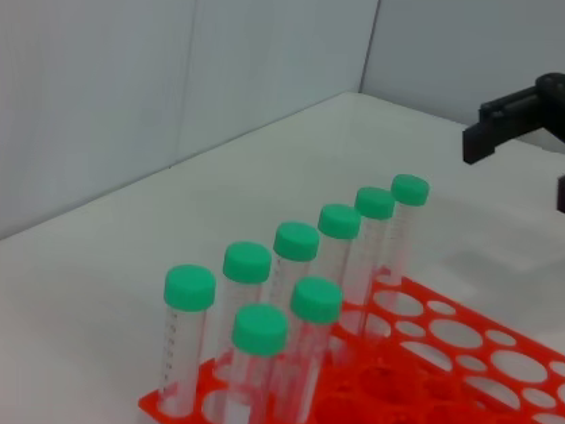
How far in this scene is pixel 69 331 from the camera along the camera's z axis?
17.90 inches

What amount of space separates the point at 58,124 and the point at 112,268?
0.399 feet

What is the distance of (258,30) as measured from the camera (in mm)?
784

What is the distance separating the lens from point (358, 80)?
1.049 m

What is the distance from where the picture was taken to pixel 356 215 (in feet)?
1.369

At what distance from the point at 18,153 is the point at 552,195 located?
19.66 inches

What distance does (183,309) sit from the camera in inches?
13.41

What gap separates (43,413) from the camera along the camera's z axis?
0.392 metres

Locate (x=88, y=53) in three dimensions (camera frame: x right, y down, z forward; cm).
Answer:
(-13.9, -11.4, 57.9)

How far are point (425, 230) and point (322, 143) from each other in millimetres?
183

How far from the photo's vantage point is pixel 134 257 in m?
0.541

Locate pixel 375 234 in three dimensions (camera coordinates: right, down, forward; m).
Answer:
(0.048, 0.012, 0.433)

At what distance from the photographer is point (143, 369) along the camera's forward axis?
0.437m

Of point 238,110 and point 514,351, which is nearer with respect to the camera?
point 514,351

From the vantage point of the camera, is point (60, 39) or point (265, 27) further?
point (265, 27)

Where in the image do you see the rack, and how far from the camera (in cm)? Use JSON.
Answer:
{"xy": [444, 392], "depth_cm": 42.7}

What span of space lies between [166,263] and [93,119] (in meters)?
0.140

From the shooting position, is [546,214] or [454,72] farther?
[454,72]
